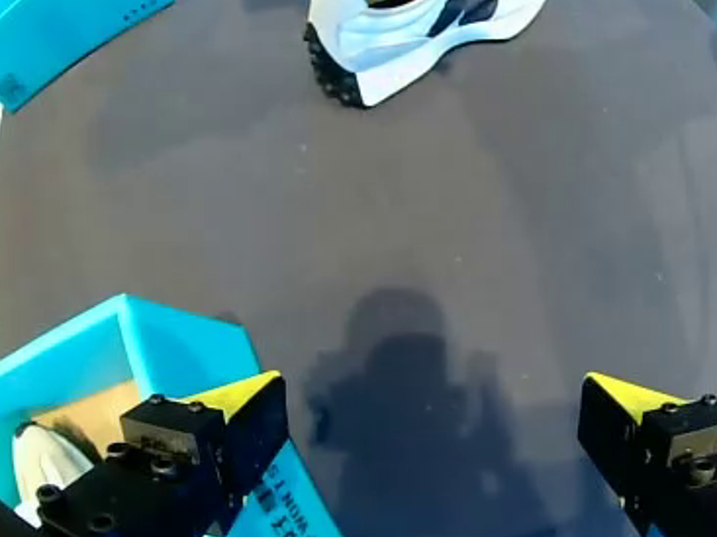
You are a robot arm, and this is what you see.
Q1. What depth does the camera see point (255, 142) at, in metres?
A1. Somewhere near 0.343 metres.

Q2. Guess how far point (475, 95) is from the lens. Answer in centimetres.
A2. It's 32.8 centimetres away.

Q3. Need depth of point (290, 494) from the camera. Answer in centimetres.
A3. I'd estimate 23.4 centimetres.

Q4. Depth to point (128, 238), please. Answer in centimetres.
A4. 34.0 centimetres.

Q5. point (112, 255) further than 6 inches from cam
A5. Yep.

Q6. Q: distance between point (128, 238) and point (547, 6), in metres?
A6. They're about 0.482 metres apart.

